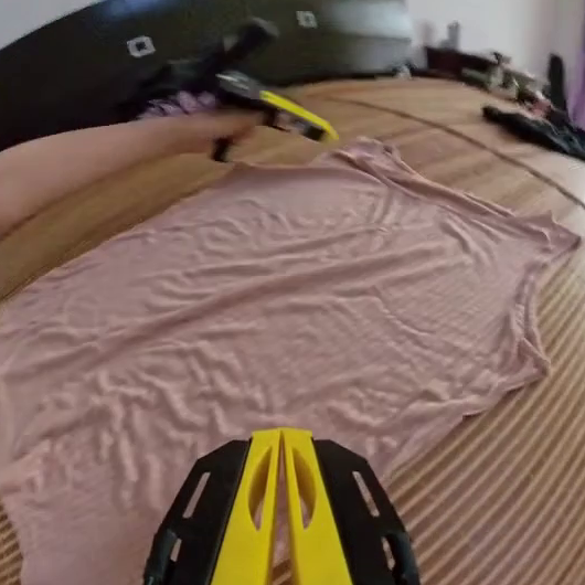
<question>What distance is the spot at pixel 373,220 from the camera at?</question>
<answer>40.8 centimeters</answer>
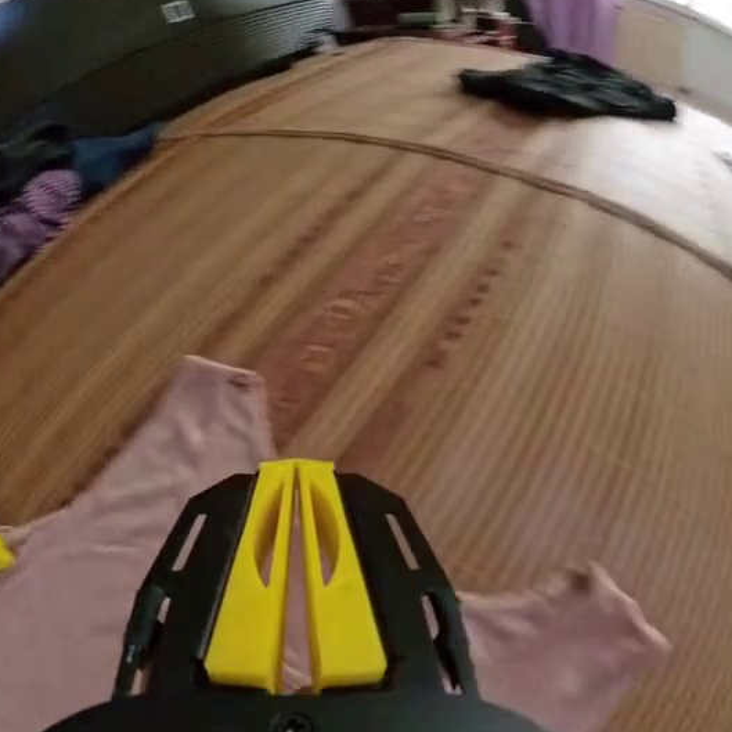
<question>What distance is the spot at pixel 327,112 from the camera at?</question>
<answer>75.3 centimeters</answer>
